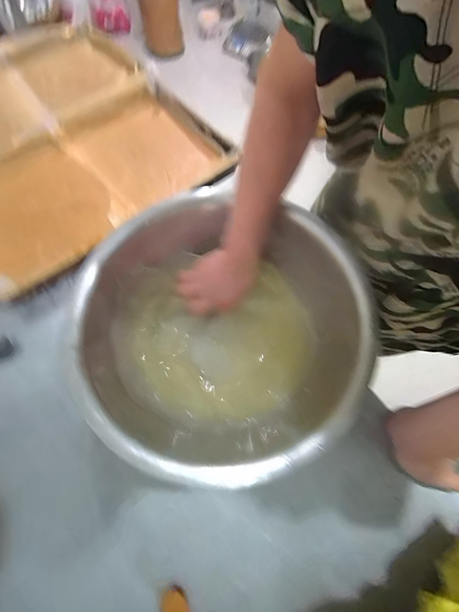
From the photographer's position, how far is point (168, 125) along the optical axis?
28.06 inches

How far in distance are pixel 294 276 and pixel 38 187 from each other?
0.62 m

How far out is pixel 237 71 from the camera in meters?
2.17

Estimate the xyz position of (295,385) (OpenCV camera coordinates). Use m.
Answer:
(0.107, 0.129, 0.443)

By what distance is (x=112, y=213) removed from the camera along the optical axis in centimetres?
62.0

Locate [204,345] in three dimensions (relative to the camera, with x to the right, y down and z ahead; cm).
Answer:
(-4.7, 7.3, 50.4)

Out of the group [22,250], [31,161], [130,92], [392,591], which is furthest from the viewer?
[130,92]

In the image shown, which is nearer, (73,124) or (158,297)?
(158,297)

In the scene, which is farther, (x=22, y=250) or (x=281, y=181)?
(x=22, y=250)

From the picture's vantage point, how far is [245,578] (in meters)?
0.37

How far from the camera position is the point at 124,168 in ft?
2.23

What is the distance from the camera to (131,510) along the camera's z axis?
15.43 inches

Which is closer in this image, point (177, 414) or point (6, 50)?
point (177, 414)

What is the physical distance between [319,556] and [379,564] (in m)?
0.08

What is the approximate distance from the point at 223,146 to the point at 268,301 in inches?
15.36

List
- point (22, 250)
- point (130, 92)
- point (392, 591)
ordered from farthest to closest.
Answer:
point (130, 92), point (22, 250), point (392, 591)

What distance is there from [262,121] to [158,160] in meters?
0.44

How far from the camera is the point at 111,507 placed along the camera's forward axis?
389 millimetres

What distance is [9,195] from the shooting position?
0.60m

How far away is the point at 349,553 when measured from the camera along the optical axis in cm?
37.8

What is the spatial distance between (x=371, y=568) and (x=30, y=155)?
102.5 cm

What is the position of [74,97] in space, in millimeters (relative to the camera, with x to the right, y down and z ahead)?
(-395, -533, 698)

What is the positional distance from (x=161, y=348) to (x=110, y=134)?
0.61 m
